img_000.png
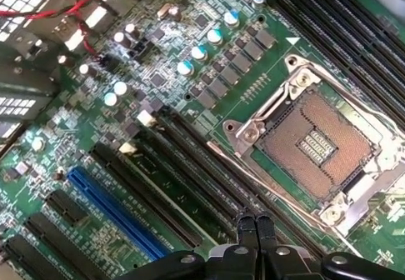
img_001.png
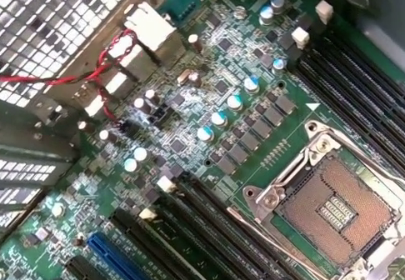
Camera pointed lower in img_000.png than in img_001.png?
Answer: yes
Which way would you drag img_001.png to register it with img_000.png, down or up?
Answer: up
